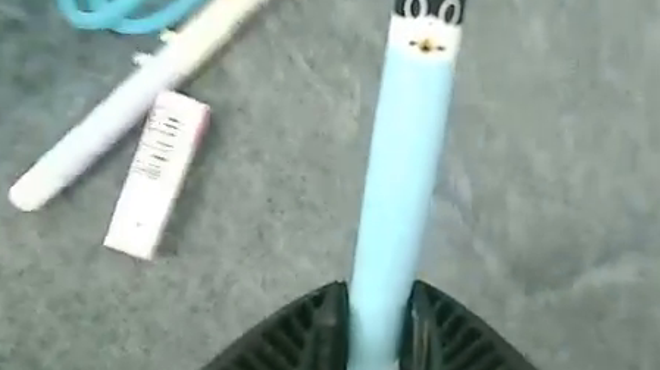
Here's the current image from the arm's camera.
What width must the gripper clear to close on the pink-and-white eraser? Answer in millimeters. Digits only. 18
How long do you think the pink-and-white eraser is? Answer in millimeters. Digits only. 58
